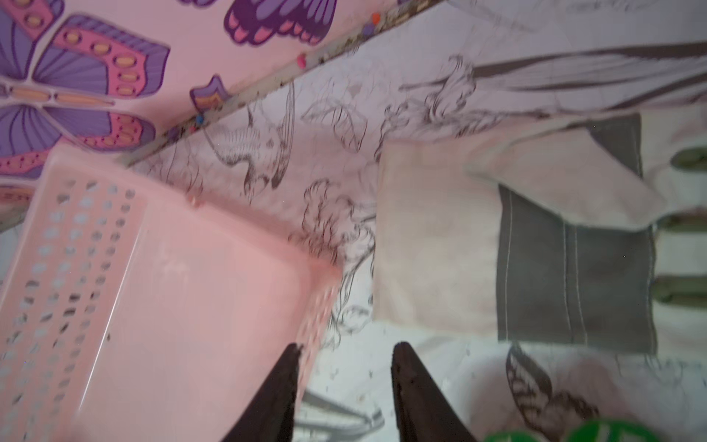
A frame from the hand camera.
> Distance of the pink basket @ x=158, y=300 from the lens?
The pink basket sits about 25.8 centimeters away.
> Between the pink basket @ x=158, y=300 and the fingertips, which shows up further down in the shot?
In the shot, the fingertips appear further down.
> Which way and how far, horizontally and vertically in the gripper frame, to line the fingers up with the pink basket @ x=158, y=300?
You'd move 19.8 centimeters to the left and 9.9 centimeters down.
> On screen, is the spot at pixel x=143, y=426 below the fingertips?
Yes.
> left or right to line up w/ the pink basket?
The answer is left.
